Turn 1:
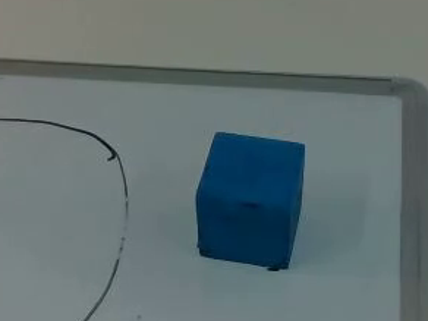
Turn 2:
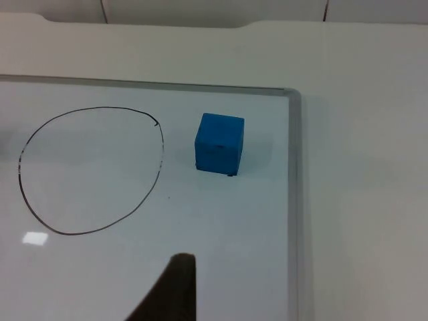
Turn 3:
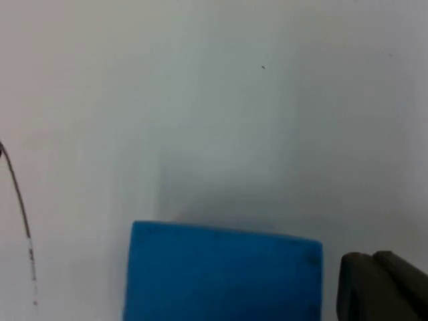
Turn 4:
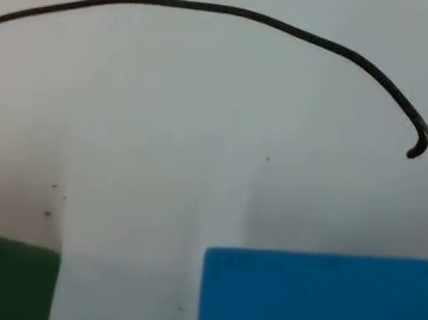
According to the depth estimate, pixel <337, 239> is 0.171 m from the camera.
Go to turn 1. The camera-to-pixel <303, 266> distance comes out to 0.479 m.
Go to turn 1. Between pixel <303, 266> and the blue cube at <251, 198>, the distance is 0.058 m.
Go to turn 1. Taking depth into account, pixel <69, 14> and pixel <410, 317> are 0.354 m apart.
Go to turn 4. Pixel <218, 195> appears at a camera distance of 0.180 m.
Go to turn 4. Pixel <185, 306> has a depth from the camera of 0.175 m.
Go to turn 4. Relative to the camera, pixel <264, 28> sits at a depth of 0.190 m.
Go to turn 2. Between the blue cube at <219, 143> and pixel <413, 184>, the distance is 0.228 m.
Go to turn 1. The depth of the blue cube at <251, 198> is 0.447 m.
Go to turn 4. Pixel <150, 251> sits 0.180 m from the camera.
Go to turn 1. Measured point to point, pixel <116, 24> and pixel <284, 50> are 0.124 m apart.
